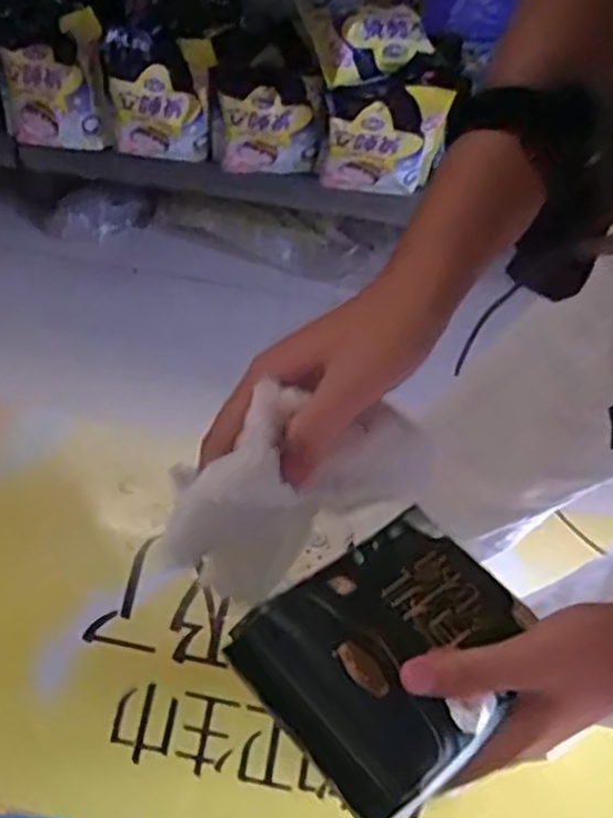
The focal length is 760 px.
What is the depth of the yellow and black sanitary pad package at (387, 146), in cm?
113.7
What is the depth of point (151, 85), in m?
1.149
